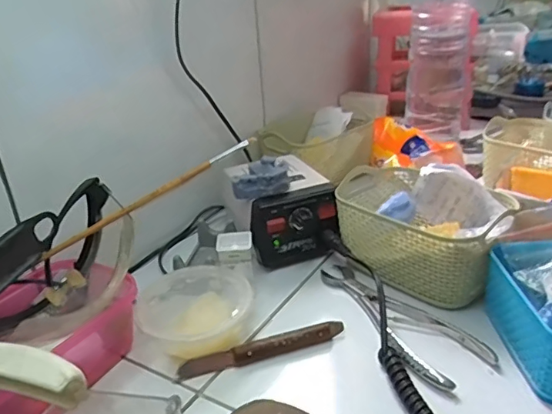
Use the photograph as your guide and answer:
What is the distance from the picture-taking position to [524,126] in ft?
2.38

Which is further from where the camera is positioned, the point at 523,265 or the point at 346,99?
the point at 346,99

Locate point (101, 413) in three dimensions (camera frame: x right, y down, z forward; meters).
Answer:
(-0.116, 0.137, 0.339)

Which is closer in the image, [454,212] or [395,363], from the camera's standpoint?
[395,363]

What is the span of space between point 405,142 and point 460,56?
15.2cm

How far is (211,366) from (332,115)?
460mm

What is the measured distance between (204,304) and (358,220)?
17.1 cm

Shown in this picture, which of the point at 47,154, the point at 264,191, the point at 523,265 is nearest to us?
the point at 523,265

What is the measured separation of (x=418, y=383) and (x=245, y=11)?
52.6cm

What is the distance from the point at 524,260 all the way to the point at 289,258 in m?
0.23

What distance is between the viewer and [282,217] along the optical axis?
537mm

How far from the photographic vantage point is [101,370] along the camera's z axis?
426mm

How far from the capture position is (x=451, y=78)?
2.520 feet

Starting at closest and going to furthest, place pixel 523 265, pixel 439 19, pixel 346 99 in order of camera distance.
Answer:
pixel 523 265 < pixel 439 19 < pixel 346 99

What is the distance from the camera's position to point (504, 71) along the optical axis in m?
1.29

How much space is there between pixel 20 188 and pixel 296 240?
313 millimetres

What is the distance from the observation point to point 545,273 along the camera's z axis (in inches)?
17.15

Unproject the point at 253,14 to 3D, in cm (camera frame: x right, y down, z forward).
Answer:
(-3.0, -26.4, 69.7)

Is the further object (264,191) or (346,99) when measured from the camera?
(346,99)

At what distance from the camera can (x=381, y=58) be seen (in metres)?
0.95

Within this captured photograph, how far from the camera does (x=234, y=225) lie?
58.7 cm

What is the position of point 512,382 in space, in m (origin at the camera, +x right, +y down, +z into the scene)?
(0.186, 0.138, 0.400)

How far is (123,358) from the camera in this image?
454 millimetres
